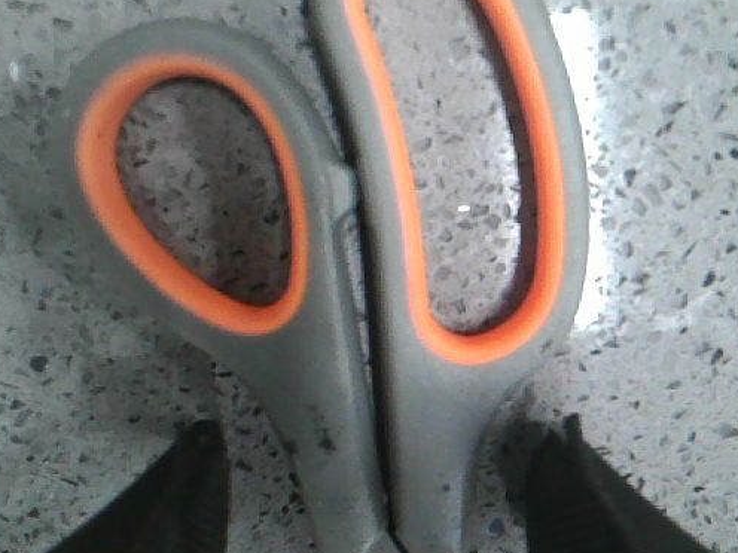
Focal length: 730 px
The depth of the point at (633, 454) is 125 mm.
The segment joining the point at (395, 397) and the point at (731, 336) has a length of 57 mm.
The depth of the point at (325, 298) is 111 mm.
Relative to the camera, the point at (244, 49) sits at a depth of 109 mm.
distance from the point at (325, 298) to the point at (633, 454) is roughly 60 mm
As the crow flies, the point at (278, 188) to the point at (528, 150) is 41 mm.
